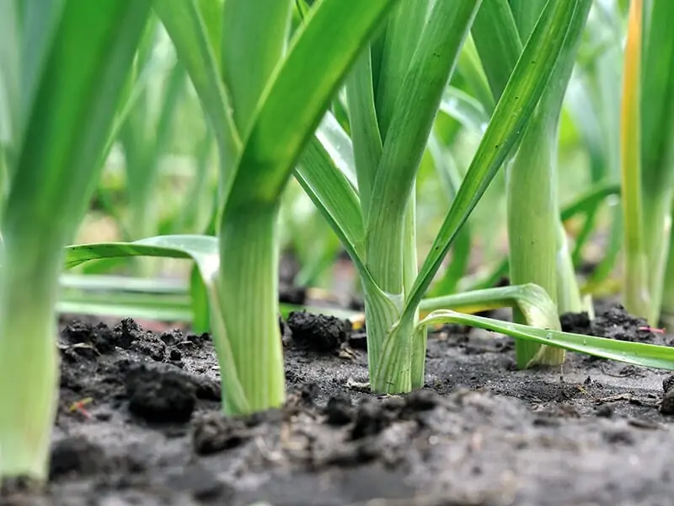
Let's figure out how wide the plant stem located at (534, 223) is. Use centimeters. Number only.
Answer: 2.8
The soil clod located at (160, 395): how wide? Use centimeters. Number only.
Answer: 3.3
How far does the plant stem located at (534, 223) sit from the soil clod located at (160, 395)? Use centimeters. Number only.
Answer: 28.1
